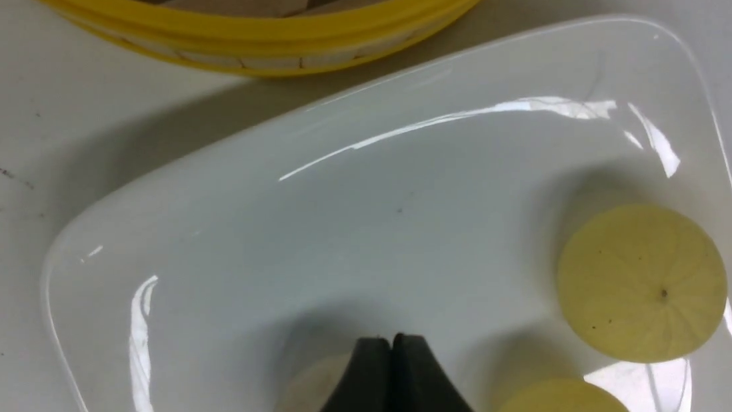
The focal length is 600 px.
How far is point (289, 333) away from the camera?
0.715ft

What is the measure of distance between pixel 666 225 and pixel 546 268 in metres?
0.045

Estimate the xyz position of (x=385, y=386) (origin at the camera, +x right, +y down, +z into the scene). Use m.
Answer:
(0.003, 0.028, 0.093)

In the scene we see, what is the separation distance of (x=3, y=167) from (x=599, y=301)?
204 millimetres

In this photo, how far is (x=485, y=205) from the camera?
22.1 cm

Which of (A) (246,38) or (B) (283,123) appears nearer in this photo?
(A) (246,38)

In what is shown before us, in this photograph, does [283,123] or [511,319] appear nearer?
[283,123]

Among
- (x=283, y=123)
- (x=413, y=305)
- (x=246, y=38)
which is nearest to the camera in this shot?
(x=246, y=38)

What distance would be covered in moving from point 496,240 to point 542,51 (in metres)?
0.068

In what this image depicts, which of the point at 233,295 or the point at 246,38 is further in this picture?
the point at 233,295

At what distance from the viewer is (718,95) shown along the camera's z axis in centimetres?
23.2

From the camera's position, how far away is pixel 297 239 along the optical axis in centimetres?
21.4

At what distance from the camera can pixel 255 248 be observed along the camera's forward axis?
0.212 m

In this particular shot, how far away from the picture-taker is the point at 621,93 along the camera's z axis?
21.8cm

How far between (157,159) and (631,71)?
0.169m

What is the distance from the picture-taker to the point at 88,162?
206mm

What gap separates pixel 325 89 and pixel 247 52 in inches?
2.45

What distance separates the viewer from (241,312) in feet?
0.704

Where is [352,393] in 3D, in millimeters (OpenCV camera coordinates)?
(-2, 29, 91)

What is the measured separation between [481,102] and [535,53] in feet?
0.078

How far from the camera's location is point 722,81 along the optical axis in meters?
0.231

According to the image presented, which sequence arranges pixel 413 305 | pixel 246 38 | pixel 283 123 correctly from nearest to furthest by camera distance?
1. pixel 246 38
2. pixel 283 123
3. pixel 413 305

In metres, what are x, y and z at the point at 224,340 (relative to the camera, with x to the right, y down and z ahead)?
(-0.051, 0.048, 0.215)
